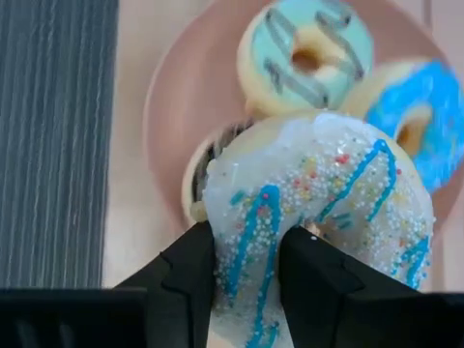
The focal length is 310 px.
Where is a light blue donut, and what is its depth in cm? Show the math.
Position in the image: (306, 92)
Opposite edges: (252, 54), (372, 54)
Size in pixels = 372 - 252 = 120 px
True size ~ 6.5 cm
Distance = focal length * true size / size in pixels = 310 * 6.5 / 120 = 16.8 cm
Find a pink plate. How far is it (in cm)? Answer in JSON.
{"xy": [194, 100], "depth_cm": 19.2}
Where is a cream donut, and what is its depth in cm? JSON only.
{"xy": [310, 169], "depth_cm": 8.9}
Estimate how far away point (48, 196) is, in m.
0.195
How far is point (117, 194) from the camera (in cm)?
19.6
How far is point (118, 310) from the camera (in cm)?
3.5
